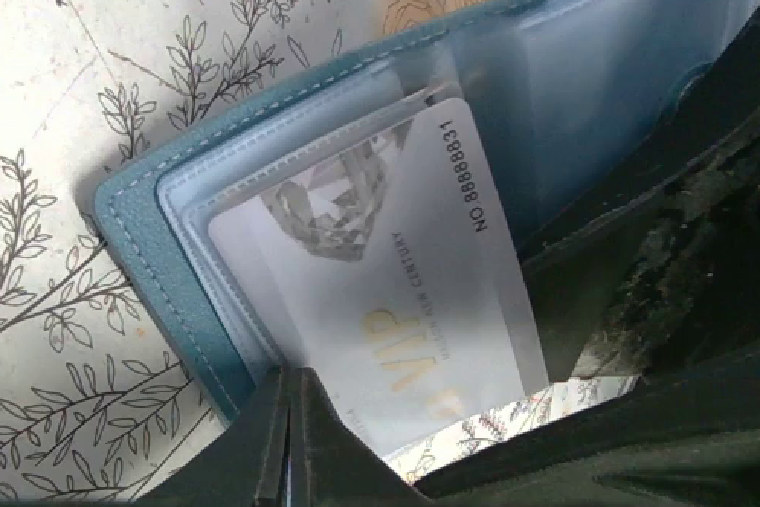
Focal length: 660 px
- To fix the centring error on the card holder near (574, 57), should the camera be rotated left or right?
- Right
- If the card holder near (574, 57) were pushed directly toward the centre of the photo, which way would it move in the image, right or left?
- Left
